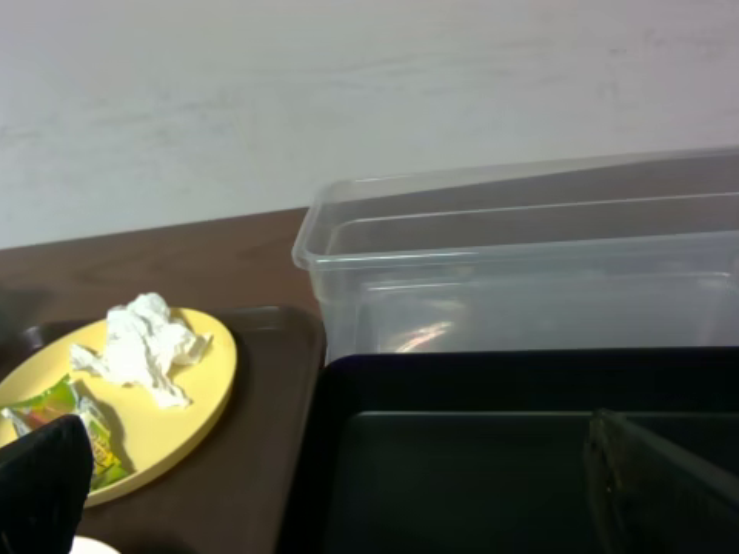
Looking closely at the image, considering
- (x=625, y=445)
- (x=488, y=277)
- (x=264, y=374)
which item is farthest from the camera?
(x=264, y=374)

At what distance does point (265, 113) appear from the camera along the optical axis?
0.559 m

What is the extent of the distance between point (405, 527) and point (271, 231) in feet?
1.282

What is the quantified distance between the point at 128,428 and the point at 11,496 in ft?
0.923

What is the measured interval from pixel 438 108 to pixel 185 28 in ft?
0.942

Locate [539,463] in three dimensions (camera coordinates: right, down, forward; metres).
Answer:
(0.091, 0.101, 0.278)

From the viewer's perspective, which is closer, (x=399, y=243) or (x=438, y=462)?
(x=438, y=462)

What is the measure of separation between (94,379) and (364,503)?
23.3cm

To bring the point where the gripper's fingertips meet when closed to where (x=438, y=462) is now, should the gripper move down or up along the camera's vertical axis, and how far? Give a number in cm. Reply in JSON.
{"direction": "down", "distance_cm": 7.0}

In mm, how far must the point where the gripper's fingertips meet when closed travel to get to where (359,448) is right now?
213

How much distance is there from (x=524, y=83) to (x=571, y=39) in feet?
0.202

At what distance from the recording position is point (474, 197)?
0.383 metres

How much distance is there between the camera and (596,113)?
585 mm

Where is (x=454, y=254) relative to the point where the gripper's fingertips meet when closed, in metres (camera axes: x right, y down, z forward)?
(0.054, -0.046, 0.179)

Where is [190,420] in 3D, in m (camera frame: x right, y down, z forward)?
(-0.120, 0.096, 0.324)

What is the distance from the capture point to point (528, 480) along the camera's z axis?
269mm

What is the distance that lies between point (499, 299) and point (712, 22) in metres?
0.464

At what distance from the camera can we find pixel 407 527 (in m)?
0.254

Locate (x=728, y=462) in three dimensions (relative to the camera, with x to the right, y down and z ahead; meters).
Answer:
(0.182, 0.094, 0.269)

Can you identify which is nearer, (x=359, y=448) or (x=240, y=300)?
(x=359, y=448)

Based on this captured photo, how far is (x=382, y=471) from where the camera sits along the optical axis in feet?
0.926

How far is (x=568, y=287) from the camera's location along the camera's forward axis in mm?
290

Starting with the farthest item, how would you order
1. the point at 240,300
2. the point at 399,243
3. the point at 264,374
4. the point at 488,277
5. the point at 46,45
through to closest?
the point at 46,45, the point at 240,300, the point at 399,243, the point at 264,374, the point at 488,277

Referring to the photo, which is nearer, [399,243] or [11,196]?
[399,243]

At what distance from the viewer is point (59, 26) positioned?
0.500m

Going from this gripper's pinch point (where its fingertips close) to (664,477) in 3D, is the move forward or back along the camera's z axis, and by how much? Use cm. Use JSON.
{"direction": "back", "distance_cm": 1.9}

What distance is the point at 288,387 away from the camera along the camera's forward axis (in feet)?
1.136
